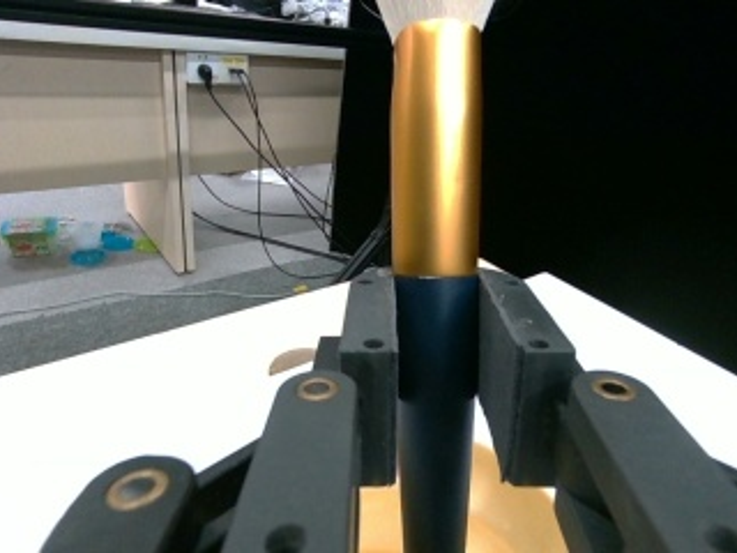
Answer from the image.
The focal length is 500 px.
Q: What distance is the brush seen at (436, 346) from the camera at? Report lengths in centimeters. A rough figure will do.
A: 9 cm
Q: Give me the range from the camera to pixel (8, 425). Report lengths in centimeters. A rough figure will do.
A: 28 cm
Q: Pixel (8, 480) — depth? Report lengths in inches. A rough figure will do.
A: 9 in
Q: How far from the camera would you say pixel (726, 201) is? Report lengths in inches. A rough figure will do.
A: 29 in
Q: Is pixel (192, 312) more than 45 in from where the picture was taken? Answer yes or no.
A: yes
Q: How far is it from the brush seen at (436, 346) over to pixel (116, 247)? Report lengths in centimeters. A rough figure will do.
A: 195 cm
